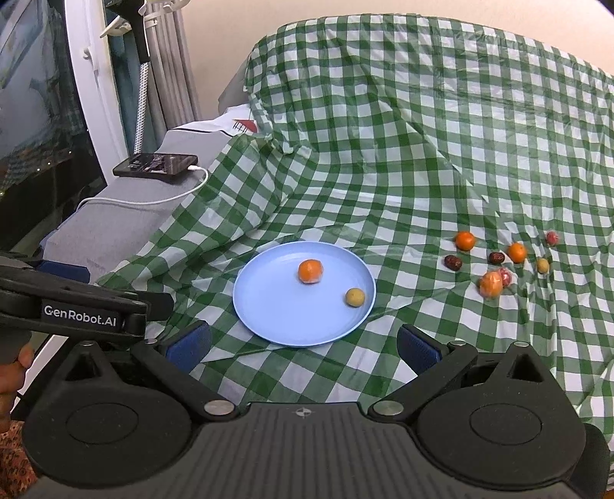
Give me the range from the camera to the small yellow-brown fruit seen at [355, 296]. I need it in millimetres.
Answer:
378 millimetres
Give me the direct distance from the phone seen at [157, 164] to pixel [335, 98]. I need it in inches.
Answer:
17.0 inches
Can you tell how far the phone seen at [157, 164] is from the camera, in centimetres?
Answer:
42.5 centimetres
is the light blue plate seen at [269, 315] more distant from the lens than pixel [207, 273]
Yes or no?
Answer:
no
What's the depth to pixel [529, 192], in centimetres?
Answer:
48.8 centimetres
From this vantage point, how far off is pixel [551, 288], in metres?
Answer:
0.353 metres
